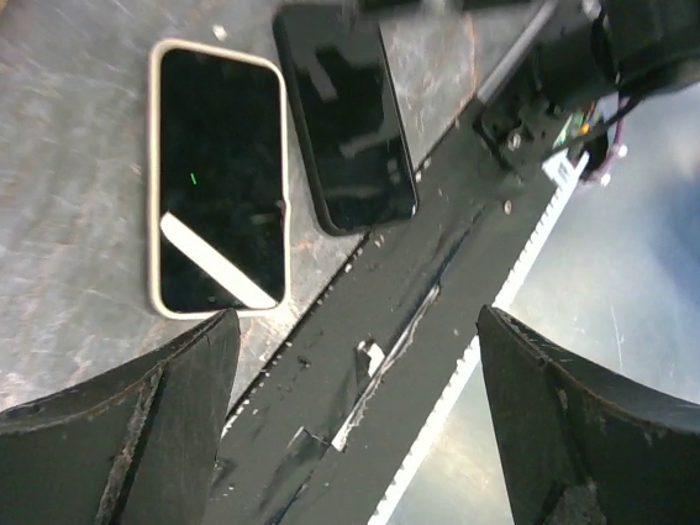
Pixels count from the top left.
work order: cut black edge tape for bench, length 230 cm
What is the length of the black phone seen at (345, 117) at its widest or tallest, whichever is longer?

Roughly 149 millimeters

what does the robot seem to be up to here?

it looks like the gripper is being positioned over a surface with phone-like devices on it, maybe to pick one up or move it.

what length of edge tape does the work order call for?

it calls for 230 cm of black edge tape.

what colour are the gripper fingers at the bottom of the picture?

they're dark grey, close to black.

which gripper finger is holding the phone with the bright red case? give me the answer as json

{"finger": null, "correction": "no phone here has a bright red case; one has a pale cream edge and the other is black, and neither is being held"}

